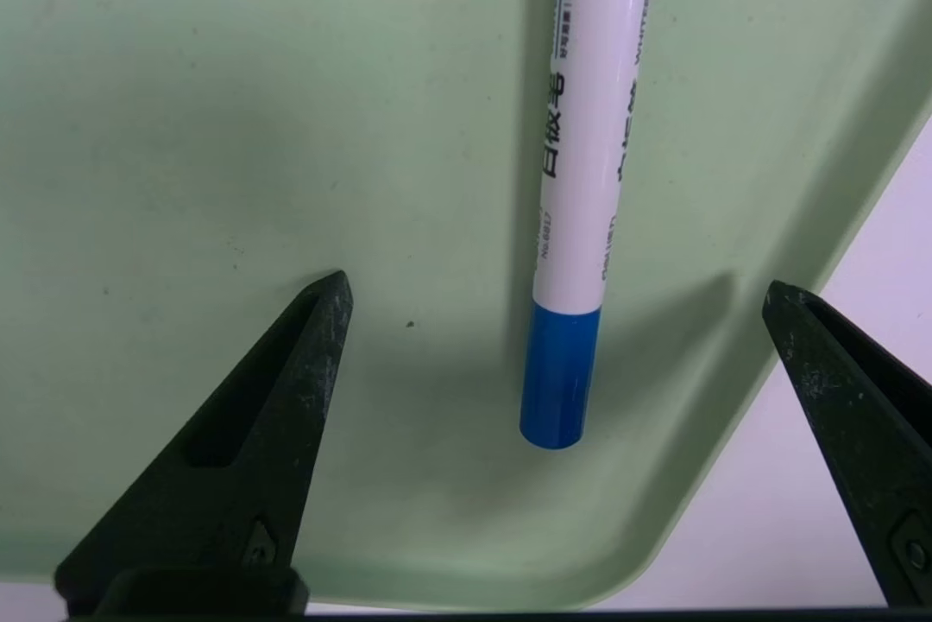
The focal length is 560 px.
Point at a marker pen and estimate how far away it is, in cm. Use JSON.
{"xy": [580, 172], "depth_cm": 10.4}
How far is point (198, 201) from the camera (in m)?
0.113
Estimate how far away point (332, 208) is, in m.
0.117
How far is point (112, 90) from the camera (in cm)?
10.1
